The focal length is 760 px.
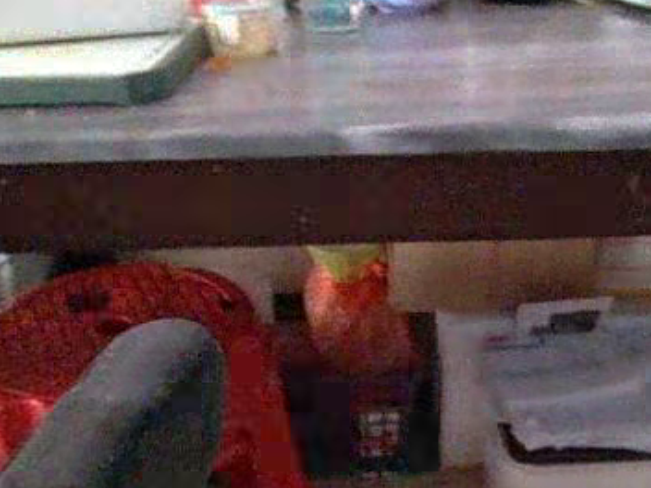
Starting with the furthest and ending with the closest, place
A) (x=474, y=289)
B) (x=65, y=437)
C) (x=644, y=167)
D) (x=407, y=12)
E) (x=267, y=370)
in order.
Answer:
(x=474, y=289), (x=407, y=12), (x=267, y=370), (x=644, y=167), (x=65, y=437)

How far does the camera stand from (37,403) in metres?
0.691

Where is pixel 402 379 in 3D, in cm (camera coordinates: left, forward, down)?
(-11.9, 114.2, 20.9)

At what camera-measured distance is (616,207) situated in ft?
1.661

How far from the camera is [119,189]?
50.7 centimetres

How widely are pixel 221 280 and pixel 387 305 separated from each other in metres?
0.340

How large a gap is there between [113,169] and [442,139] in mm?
210

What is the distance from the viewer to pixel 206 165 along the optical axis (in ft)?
1.628

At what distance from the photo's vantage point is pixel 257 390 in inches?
29.17

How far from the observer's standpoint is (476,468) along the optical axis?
46.26 inches

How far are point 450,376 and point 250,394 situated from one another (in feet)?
1.463

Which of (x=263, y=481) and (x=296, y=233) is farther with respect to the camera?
(x=263, y=481)

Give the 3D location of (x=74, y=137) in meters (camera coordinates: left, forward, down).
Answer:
(0.158, 0.509, -0.067)

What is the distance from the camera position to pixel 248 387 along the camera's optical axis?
735mm

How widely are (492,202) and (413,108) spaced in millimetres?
90

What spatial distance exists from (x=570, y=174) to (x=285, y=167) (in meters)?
0.187

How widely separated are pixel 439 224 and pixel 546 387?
0.512 m

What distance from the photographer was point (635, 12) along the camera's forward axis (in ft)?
2.907

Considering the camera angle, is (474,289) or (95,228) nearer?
(95,228)

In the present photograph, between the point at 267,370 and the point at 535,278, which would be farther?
the point at 535,278

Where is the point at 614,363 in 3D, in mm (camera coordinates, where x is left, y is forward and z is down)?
(-389, 964, 159)

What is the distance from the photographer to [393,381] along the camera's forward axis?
1144 mm

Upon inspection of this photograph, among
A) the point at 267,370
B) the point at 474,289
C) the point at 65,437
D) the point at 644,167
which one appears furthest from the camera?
the point at 474,289
